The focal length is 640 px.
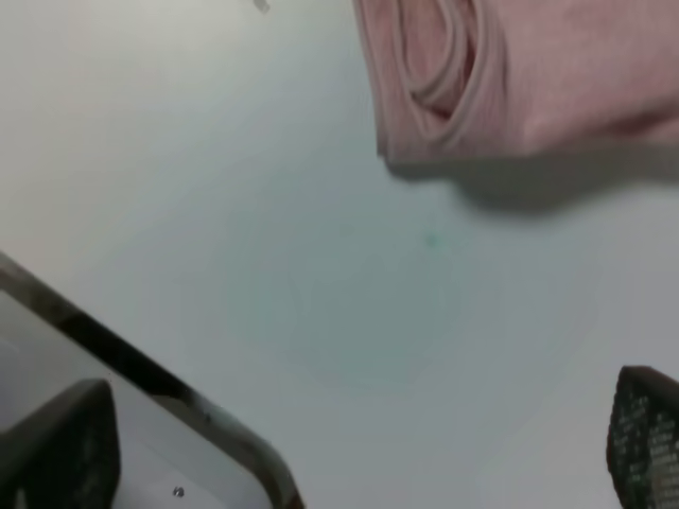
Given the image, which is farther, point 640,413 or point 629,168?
point 629,168

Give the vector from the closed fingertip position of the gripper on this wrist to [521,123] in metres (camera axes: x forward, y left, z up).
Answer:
(0.193, -0.084, 0.096)

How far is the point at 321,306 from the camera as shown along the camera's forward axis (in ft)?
1.255

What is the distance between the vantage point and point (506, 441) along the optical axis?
0.377 metres

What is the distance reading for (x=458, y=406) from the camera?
379 mm

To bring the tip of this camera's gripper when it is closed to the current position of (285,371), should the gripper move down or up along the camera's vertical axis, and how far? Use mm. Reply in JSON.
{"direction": "down", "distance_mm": 37}

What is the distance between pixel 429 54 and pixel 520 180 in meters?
0.098

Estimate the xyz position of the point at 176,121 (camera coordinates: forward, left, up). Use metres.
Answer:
(0.385, 0.097, 0.082)

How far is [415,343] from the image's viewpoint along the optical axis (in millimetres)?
379

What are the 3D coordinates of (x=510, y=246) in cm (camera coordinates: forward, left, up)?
(37.4, -10.1, 0.7)

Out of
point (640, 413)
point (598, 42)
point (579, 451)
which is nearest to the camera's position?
point (640, 413)

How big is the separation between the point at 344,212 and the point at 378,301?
5.7 centimetres

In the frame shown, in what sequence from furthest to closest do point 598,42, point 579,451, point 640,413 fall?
point 579,451, point 598,42, point 640,413

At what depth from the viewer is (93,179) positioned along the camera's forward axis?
390 millimetres

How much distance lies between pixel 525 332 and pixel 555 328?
0.056 ft

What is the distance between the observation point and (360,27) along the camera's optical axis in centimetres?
34.2

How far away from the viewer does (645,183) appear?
0.368 metres

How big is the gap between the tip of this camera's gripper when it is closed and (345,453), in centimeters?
27.8

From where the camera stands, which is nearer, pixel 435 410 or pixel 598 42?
pixel 598 42

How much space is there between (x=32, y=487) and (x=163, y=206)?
31.0 cm

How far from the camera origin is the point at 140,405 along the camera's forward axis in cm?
38.9

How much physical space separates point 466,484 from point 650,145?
0.729 ft

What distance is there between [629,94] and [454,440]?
8.31 inches

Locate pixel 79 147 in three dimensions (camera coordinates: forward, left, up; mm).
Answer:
(390, 156, 67)

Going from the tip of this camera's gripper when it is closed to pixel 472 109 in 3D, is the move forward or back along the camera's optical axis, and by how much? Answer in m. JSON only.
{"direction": "forward", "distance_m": 0.180}

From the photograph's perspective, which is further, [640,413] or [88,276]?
[88,276]

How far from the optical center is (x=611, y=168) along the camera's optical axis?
0.369 meters
